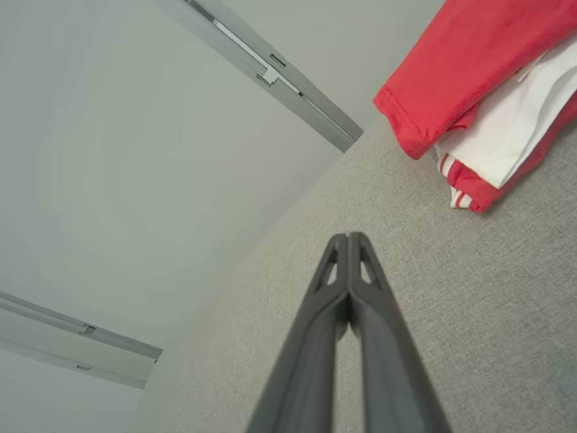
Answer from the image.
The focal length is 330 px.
Estimate the camera's range to the spot at (539, 146). Give it in cm. Round it.
about 17 cm
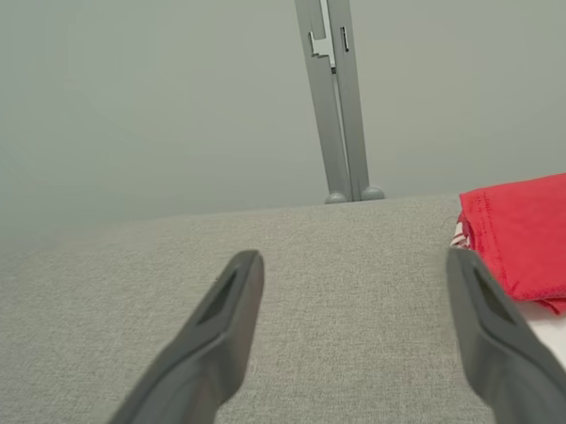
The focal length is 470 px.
Estimate the camera's range to the spot at (426, 84). Give it in cm. Round it.
about 67 cm
